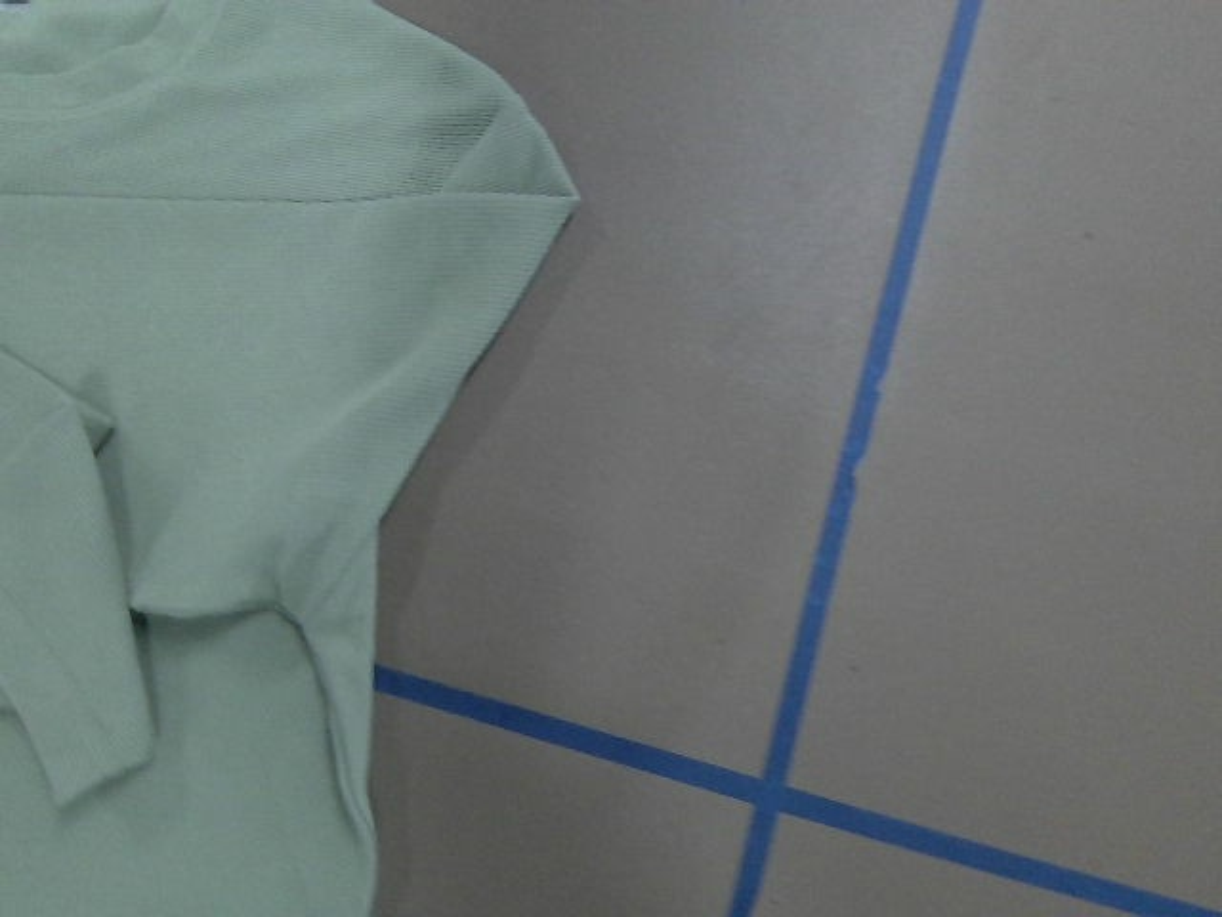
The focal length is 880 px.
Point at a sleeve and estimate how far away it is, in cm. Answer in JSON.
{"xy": [69, 663], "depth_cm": 33.8}
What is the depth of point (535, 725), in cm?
35.1
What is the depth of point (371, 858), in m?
0.336
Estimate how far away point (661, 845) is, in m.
0.345
